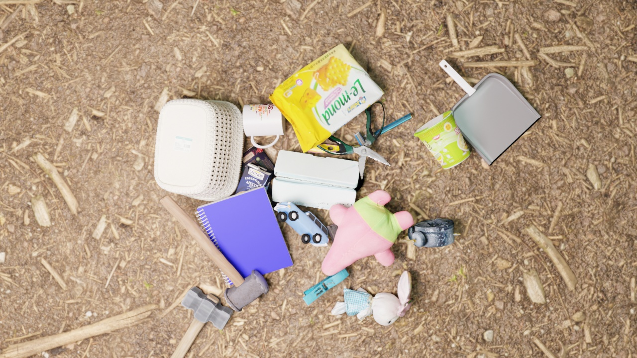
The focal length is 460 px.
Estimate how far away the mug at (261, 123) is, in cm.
107.7
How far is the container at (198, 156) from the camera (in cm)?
105.3
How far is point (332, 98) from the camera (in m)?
1.008
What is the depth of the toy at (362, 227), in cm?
103.5
